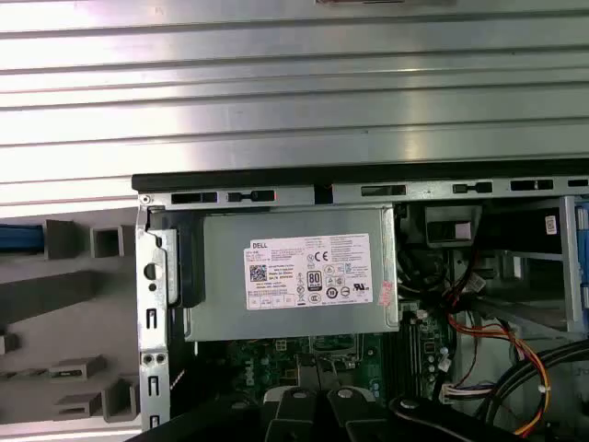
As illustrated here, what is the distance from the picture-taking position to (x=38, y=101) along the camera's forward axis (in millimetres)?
379

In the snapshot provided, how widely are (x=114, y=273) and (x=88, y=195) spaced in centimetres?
8.6

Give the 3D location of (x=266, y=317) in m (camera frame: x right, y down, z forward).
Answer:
(-0.017, 0.056, 0.221)

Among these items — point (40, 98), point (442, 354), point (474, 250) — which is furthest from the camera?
point (40, 98)

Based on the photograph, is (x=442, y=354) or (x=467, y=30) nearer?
(x=442, y=354)

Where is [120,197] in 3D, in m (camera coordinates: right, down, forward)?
(-0.182, -0.029, 0.378)

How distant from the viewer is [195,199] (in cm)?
21.3

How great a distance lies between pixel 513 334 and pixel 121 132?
41.9cm

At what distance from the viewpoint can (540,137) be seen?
1.270ft

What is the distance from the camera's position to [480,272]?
0.33 m

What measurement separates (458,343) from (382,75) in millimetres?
287

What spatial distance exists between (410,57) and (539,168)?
0.23 metres

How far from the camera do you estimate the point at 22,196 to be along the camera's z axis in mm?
376

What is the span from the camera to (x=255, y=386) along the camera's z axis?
35.5 centimetres

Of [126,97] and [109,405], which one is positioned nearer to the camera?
[109,405]

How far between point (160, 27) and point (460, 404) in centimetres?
48.7

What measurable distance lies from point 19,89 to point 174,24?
177 mm

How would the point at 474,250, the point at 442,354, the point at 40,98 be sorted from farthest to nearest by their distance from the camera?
1. the point at 40,98
2. the point at 442,354
3. the point at 474,250

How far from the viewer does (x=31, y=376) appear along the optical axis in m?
0.35

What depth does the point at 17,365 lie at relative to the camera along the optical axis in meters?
0.36

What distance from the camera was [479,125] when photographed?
0.39 meters

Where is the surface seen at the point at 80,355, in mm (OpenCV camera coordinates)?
(-217, 133, 365)

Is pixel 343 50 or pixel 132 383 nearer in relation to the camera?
pixel 132 383
